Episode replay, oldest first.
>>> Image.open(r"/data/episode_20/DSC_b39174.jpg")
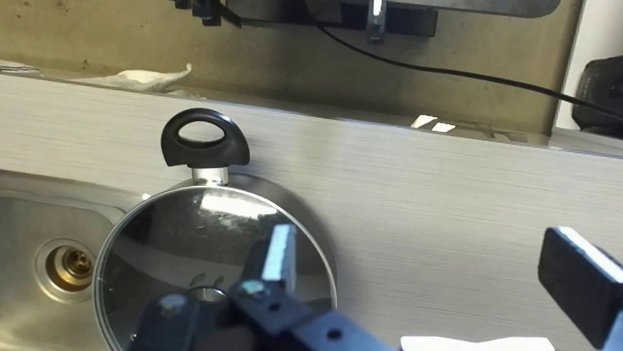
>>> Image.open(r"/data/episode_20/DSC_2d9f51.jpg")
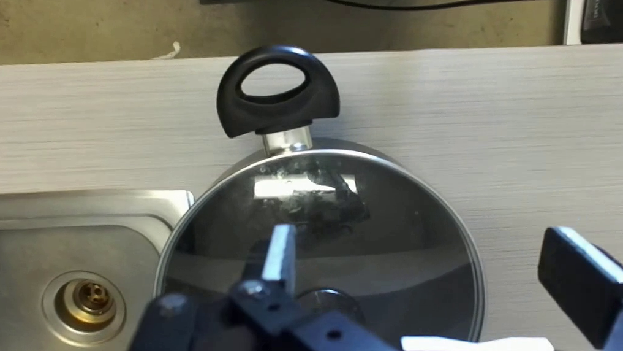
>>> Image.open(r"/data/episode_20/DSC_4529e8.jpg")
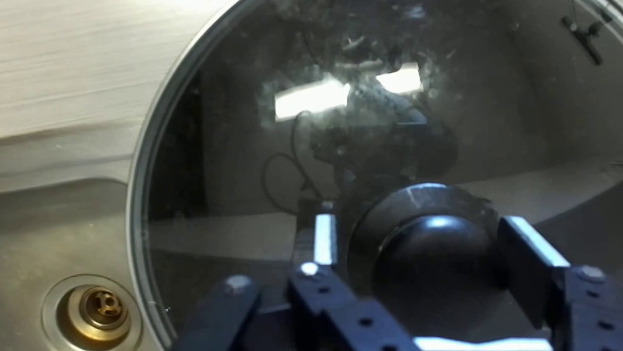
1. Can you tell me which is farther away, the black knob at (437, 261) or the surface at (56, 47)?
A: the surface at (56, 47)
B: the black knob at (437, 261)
A
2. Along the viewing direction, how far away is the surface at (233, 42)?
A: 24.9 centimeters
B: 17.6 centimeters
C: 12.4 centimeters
B
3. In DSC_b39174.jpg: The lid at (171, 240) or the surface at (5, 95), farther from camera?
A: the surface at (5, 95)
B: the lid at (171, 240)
A
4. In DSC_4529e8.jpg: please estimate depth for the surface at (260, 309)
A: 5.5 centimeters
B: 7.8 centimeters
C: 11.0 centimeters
C
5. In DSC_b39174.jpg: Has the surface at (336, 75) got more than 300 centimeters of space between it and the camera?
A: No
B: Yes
A
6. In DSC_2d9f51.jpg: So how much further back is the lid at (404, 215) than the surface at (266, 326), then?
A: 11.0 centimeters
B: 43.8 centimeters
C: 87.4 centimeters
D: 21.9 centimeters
D
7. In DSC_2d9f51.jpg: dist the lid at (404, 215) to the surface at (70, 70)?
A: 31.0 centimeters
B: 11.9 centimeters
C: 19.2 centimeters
A
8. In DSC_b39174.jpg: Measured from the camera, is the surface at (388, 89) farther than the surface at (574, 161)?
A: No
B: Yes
B
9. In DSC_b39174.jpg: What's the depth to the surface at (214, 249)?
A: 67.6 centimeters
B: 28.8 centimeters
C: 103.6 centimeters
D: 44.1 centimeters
D
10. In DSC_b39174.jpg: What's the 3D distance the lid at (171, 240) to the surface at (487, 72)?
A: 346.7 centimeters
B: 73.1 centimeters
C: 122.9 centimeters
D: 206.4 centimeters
C
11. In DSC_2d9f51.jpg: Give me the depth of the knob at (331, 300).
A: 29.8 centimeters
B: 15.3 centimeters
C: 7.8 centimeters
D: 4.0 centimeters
A
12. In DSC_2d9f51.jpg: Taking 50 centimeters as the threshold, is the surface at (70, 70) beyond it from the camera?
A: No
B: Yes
A
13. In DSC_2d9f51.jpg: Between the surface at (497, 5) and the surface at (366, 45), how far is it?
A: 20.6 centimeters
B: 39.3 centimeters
B
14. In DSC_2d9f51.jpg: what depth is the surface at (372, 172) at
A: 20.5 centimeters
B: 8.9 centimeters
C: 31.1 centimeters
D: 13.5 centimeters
C
